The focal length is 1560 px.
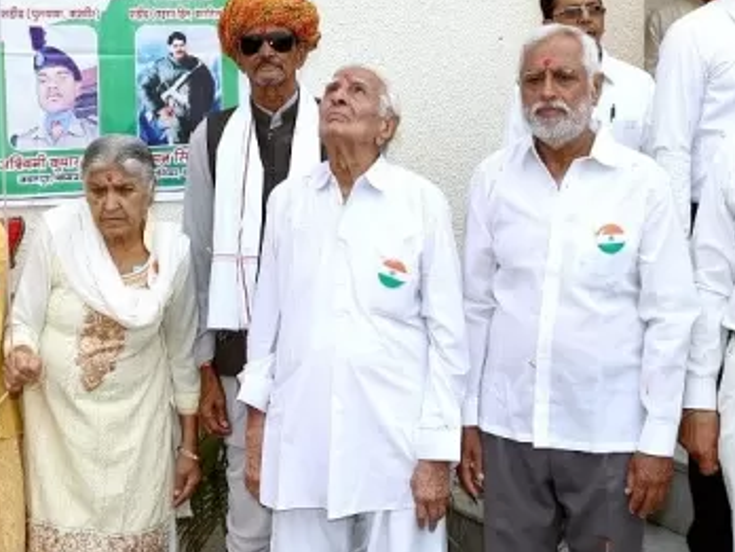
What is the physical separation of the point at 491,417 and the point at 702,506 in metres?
1.03

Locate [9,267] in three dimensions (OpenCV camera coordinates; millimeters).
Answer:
(-1089, -25, 4685)

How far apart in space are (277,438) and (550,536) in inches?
30.6

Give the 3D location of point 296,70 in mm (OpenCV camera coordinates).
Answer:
(-217, -616, 4720)

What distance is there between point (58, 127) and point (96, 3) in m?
0.46

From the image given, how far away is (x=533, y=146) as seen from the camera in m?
4.17

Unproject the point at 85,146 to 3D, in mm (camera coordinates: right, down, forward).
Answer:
(-1002, -456, 5500)

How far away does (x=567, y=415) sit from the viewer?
4.07m

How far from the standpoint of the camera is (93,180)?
445 cm

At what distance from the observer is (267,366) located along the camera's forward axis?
14.3 ft

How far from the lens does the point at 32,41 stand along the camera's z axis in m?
5.35

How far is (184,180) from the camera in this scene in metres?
5.48

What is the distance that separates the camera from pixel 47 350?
4516 mm

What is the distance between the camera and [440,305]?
13.7 feet

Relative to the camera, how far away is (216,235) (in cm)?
470
